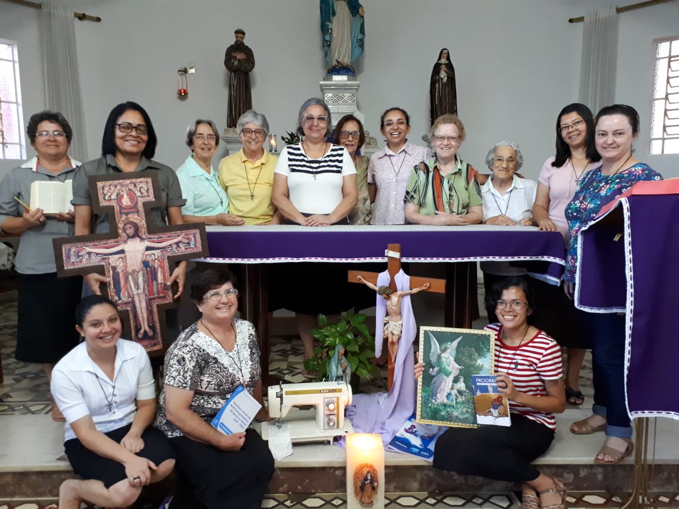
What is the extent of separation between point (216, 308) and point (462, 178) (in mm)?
1738

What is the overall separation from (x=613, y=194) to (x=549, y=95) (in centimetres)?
693

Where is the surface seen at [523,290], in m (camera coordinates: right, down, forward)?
(0.82, 0.16, 2.33)

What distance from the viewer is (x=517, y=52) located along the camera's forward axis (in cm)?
833

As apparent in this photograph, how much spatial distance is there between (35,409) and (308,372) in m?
1.61

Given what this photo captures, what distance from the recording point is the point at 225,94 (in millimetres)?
8227

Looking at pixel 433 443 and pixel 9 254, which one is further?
pixel 9 254

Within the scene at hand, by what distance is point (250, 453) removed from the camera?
7.28 feet

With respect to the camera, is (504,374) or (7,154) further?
(7,154)

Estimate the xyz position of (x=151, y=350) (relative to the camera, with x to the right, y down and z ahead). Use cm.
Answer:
(-87, 45, 244)

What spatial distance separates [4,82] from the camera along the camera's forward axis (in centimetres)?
771

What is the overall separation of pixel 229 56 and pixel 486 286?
5.91m

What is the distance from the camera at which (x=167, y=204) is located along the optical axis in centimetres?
265

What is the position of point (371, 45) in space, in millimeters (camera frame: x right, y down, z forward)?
(502, -3335, 8336)

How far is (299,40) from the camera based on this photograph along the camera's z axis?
8.23 meters

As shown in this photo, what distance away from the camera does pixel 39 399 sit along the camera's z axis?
10.6 ft

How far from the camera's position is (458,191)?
3.17m

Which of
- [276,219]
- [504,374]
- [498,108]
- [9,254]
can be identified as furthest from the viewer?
[498,108]

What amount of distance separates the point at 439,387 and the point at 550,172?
140 centimetres

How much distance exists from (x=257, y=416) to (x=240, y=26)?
7099mm

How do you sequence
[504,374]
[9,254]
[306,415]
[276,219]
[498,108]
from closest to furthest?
[504,374] < [306,415] < [276,219] < [9,254] < [498,108]

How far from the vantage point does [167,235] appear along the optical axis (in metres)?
2.45
